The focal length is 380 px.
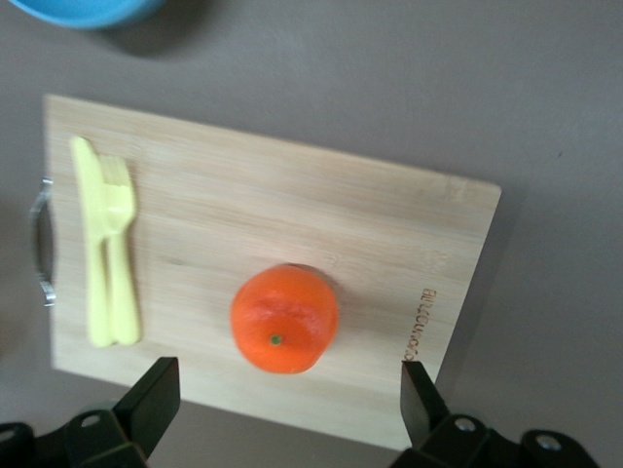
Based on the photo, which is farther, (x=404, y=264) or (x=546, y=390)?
(x=546, y=390)

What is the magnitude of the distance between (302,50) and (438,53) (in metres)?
0.092

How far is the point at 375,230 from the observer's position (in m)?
0.278

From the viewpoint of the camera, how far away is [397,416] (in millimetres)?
323

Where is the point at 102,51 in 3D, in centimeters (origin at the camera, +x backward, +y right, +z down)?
(-26.8, -15.2, -13.4)

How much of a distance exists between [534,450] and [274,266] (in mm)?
210

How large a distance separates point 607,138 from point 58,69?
0.393 m

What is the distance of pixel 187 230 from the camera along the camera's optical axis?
0.290 metres

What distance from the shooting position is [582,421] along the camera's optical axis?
320 mm

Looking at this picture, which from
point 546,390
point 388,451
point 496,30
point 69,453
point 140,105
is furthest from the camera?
point 388,451

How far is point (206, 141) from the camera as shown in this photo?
27.1cm

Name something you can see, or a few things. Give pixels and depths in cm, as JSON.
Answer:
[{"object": "orange", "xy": [284, 318], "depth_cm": 24.4}]

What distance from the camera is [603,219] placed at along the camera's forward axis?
27.1 cm

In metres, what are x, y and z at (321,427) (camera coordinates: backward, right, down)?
(-0.332, 0.006, 0.167)

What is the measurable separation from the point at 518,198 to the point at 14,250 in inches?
16.15

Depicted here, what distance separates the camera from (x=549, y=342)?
0.302 metres

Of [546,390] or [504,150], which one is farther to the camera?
[546,390]

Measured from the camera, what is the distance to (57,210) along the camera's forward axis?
11.62 inches
